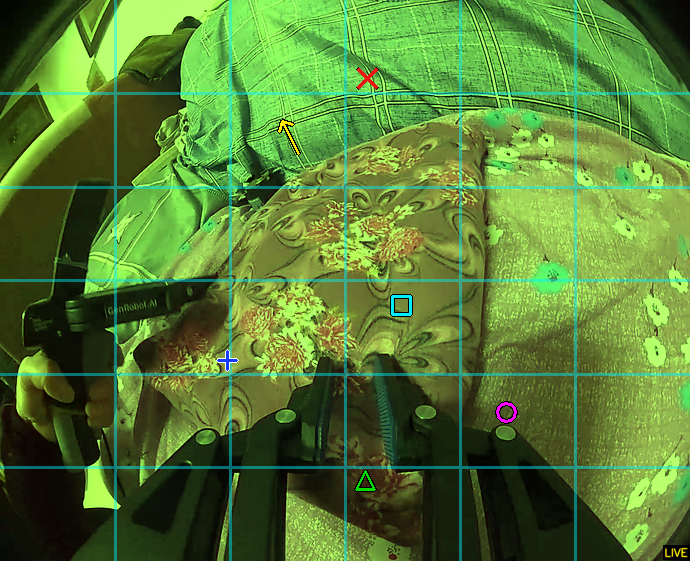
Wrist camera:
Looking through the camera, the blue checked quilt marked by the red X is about 25.7cm away.
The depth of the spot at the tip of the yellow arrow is 34.5cm.
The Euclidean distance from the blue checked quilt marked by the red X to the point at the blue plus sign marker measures 34.5cm.
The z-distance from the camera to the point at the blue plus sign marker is 14.4cm.
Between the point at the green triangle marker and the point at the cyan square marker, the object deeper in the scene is the point at the cyan square marker.
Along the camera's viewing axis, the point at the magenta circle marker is 9.7cm out.
